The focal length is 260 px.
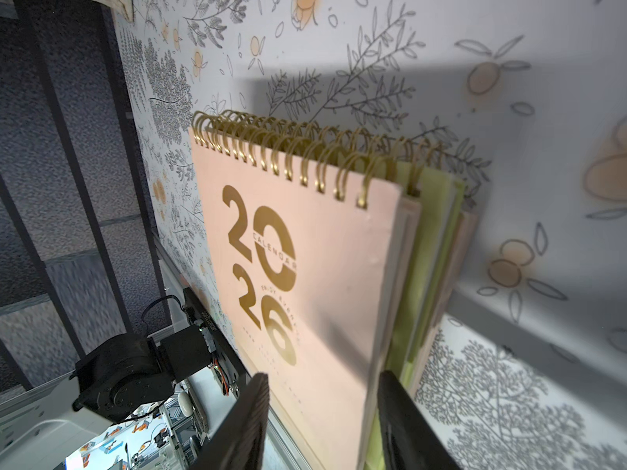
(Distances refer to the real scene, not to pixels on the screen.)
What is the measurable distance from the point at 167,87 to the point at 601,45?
33.7cm

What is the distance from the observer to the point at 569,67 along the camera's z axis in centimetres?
6.6

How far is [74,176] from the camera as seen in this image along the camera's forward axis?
0.47 metres

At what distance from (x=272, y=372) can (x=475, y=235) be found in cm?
13.2

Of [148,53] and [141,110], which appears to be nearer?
[148,53]

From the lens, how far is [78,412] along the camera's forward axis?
0.933 feet

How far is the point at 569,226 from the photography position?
0.07 metres

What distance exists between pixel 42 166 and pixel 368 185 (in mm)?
597

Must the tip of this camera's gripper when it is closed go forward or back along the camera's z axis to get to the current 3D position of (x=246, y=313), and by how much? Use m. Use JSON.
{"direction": "forward", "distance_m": 0.072}

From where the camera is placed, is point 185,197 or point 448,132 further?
point 185,197

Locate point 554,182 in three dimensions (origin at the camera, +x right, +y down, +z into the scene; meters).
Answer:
(0.069, -0.014, 0.073)

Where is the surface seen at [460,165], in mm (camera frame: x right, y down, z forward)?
(51, -23, 91)

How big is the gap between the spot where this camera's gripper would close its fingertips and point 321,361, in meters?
0.02

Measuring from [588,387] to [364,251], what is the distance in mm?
81

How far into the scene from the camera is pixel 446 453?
0.06m

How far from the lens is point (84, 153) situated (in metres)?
0.47

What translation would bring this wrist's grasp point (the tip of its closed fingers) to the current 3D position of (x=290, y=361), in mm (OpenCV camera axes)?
(-15, 10, 42)

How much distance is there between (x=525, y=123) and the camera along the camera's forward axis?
0.247ft

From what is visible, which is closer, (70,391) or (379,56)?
(379,56)

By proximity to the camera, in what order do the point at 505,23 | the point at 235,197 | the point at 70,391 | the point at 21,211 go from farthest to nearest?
the point at 21,211, the point at 70,391, the point at 235,197, the point at 505,23

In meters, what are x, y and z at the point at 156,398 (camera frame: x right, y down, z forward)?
(-0.200, 0.196, 0.340)

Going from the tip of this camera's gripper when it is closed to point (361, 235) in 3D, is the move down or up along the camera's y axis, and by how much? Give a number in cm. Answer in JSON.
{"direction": "up", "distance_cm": 5.1}

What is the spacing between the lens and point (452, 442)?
0.12 m

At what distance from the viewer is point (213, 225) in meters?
0.17

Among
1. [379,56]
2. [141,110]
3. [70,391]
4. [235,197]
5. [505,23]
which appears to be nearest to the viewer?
[505,23]

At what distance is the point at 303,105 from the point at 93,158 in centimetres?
52.0

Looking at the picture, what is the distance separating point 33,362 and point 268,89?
73.6cm
